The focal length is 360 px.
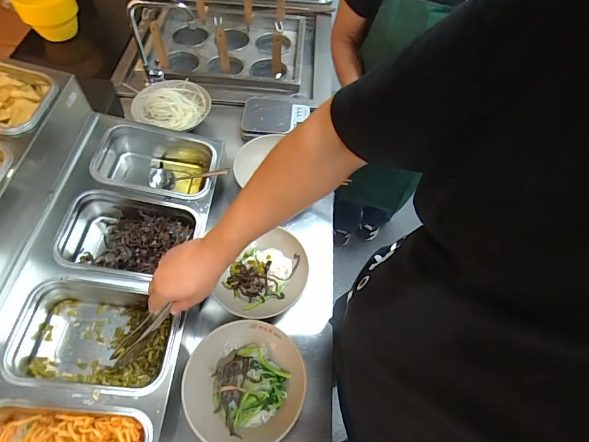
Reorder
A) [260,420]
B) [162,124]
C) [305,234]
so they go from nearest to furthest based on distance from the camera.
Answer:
[260,420] → [162,124] → [305,234]

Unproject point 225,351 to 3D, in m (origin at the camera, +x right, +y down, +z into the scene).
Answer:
(-0.132, 0.249, 0.685)

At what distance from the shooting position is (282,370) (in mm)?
673

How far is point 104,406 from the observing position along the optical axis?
54.5 centimetres

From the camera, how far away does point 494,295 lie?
26.0cm

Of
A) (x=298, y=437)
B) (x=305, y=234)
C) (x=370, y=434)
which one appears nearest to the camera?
(x=370, y=434)

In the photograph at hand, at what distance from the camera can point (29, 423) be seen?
0.563 meters

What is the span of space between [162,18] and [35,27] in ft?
1.331

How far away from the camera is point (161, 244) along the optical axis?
0.707m

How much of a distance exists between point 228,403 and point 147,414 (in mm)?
137

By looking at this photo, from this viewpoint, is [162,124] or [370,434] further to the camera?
[162,124]

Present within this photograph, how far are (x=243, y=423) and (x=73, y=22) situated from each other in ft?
4.194

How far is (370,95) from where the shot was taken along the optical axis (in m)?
0.361

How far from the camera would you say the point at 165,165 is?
34.75 inches

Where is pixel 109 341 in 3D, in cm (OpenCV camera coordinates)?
(-33.9, 22.0, 65.3)

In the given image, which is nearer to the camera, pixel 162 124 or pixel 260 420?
pixel 260 420

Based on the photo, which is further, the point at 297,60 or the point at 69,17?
the point at 297,60

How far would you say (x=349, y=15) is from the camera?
92.3 cm

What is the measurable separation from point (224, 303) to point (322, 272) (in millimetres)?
402

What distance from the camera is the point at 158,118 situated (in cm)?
97.3

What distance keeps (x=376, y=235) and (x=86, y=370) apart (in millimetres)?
1484

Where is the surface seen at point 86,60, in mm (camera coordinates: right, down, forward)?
(-866, -668, 1491)

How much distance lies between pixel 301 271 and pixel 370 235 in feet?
3.742
